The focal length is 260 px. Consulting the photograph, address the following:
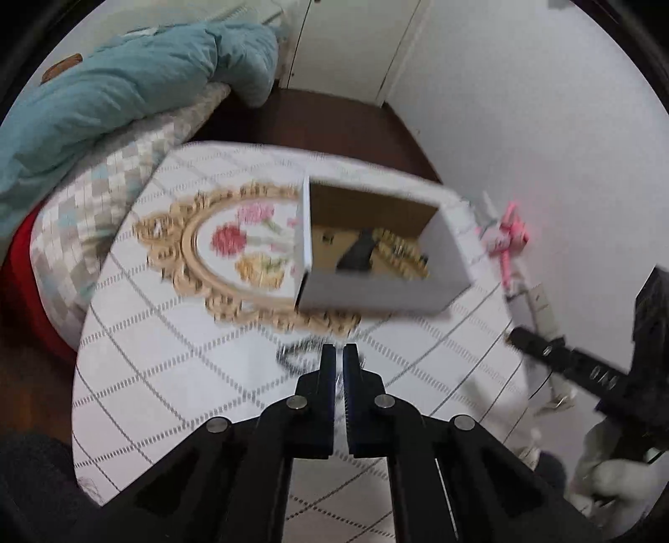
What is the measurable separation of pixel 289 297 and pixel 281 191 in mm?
166

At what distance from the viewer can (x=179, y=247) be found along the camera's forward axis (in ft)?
0.824

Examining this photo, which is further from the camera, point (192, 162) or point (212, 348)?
point (192, 162)

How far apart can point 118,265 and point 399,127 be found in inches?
79.74

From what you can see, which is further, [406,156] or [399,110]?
[399,110]

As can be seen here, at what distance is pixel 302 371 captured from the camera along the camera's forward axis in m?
0.226

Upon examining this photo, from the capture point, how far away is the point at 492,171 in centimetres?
88.1

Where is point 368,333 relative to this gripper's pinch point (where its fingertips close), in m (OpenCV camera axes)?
(0.033, 0.017, 0.134)

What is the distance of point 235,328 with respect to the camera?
0.228 metres

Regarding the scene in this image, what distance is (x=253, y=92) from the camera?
758mm

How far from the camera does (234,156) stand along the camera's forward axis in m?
0.355

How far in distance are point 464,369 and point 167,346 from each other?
326 millimetres

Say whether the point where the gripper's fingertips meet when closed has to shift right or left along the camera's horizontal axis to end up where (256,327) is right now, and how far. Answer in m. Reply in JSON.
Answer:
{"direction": "left", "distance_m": 0.076}

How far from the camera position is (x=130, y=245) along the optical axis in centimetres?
23.0

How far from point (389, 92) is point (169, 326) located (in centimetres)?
245.2

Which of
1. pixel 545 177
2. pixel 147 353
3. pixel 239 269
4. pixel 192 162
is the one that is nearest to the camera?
pixel 147 353

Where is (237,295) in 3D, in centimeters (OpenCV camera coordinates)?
(-10.0, 1.1, 24.5)

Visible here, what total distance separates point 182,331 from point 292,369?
0.366 ft

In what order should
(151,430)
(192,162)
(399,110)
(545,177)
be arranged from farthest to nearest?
(399,110) > (545,177) > (192,162) > (151,430)

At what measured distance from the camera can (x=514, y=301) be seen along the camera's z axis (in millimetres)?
804

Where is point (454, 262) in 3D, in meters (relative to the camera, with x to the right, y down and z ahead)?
(0.138, -0.026, 0.280)

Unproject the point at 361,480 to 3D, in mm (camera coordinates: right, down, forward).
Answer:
(22, 179, 184)

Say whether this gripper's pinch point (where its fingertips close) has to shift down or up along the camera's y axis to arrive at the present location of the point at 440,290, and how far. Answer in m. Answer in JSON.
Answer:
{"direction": "up", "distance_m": 0.028}

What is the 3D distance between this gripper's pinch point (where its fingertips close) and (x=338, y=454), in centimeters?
13.3

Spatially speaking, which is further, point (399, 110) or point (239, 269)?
point (399, 110)

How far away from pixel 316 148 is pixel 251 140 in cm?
34.6

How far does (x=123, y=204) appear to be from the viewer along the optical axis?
10.39 inches
